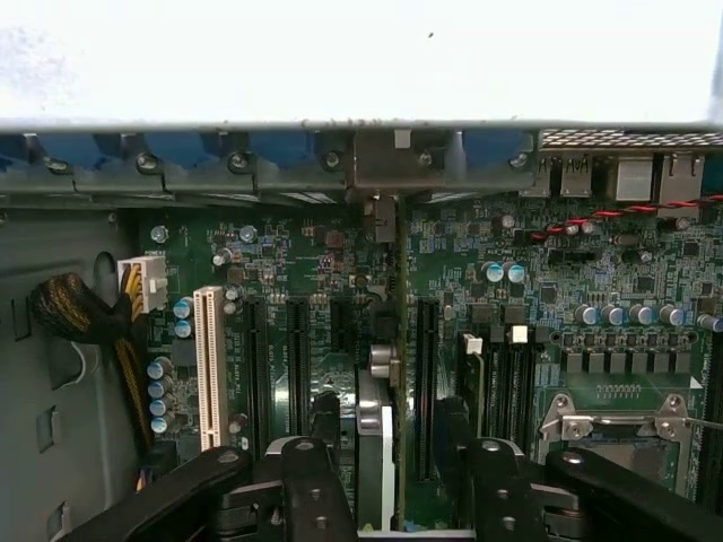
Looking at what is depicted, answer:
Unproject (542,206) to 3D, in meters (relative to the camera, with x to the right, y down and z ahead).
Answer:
(0.084, -0.033, 0.205)

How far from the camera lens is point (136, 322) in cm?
19.6

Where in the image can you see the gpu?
(384, 384)

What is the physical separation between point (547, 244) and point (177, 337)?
17.9cm

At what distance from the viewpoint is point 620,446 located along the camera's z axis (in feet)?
0.714

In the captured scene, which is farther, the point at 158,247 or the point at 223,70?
the point at 158,247

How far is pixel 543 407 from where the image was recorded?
0.217m

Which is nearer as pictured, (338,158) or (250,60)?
(250,60)

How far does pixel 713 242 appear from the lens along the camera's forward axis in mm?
208

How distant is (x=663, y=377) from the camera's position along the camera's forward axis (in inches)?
8.48

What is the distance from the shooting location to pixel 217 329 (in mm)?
202

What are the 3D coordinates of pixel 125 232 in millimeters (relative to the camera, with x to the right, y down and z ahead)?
(-109, -21, 206)

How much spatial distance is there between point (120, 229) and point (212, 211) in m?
0.043

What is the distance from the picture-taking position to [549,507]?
0.093 m

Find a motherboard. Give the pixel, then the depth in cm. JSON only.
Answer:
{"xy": [633, 282], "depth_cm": 20.9}

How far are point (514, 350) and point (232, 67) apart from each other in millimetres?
181

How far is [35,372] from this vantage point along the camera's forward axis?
0.498 feet

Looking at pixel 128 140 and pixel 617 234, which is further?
pixel 617 234

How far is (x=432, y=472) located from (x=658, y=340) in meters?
0.127
